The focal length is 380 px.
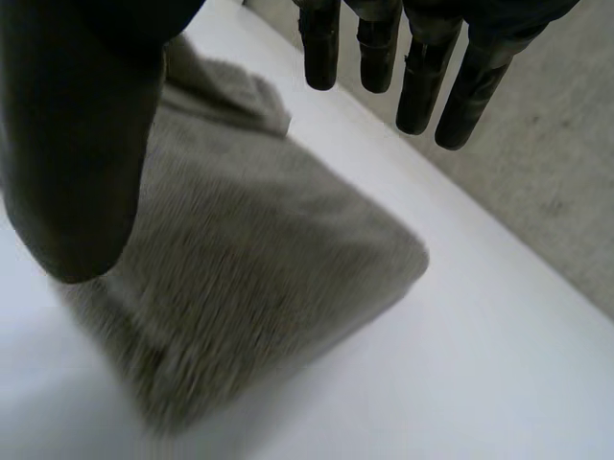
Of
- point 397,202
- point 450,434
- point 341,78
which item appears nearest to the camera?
point 450,434

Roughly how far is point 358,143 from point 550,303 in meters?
0.317

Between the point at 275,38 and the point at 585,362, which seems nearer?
the point at 585,362

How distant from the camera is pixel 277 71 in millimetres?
599

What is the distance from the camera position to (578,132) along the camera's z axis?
54.2 cm

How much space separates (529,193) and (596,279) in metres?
0.157

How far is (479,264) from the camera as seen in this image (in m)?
0.421

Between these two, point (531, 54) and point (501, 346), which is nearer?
point (501, 346)

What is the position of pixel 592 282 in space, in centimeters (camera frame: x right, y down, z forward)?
(43.0, 8.2, 55.7)

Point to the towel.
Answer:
[260, 278]

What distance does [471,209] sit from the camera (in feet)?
1.928

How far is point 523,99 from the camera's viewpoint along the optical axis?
576 mm

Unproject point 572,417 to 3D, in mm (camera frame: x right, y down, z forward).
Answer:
(206, 146, 287)

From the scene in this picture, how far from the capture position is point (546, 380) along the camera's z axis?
1.008 ft

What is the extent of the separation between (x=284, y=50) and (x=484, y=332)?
0.634m

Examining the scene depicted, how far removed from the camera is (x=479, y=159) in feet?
2.059

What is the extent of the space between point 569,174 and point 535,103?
0.119 meters

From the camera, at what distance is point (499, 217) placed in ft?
2.038
